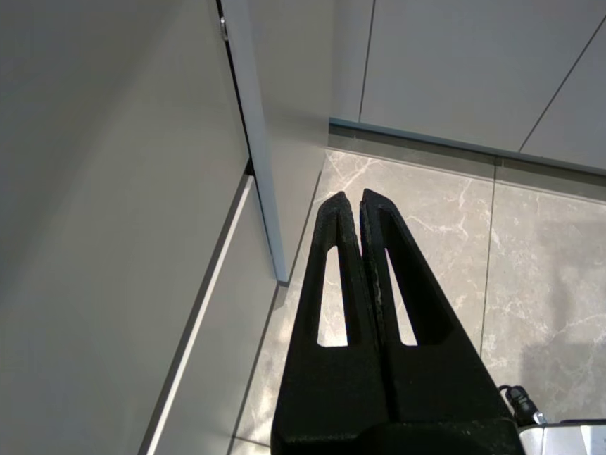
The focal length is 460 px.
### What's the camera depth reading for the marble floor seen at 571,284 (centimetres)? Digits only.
86.9

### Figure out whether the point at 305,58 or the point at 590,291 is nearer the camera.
point at 305,58

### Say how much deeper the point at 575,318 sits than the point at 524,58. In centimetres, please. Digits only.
14.2

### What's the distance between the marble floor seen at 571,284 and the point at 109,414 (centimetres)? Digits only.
87.1

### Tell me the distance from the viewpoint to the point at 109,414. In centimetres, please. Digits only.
27.2

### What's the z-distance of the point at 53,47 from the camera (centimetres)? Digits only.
16.9

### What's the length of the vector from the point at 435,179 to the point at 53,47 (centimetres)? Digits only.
89.9

